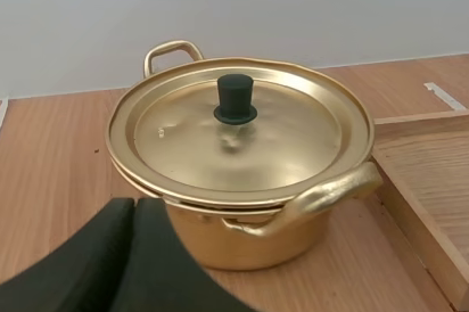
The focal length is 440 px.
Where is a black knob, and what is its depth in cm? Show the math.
Pixel: (236, 111)
Edges: (235, 74), (235, 124)
Size in pixels = 124 − 74 = 50 px
Real size ≈ 3.1 cm
Depth = focal length × real size / size in pixels = 440 × 3.1 / 50 = 27.3 cm
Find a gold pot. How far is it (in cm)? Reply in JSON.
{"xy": [248, 145], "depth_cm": 26.0}
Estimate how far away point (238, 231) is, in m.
0.229
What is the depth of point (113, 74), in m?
0.486
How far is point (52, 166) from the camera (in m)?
0.378
